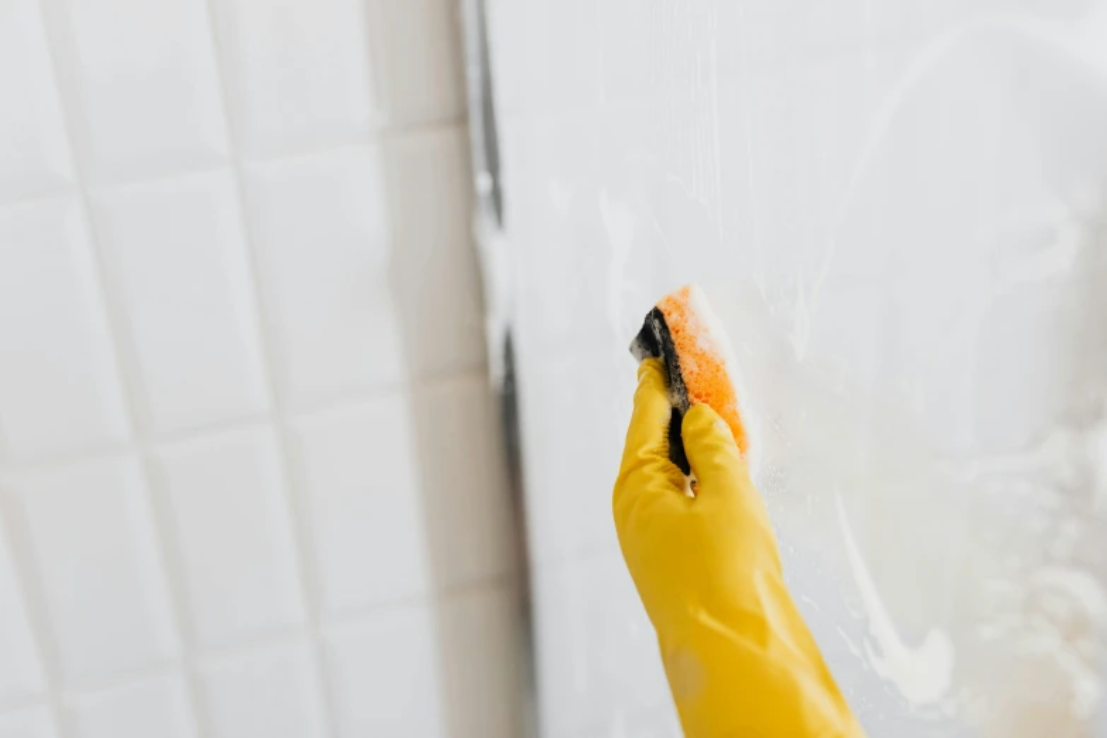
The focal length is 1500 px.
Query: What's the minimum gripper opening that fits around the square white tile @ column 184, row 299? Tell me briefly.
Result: Probably around 8 centimetres.
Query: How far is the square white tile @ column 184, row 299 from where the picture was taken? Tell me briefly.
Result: 90 centimetres from the camera.
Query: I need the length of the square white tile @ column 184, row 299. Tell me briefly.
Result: 15 centimetres.
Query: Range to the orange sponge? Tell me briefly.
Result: Roughly 78 centimetres from the viewpoint.
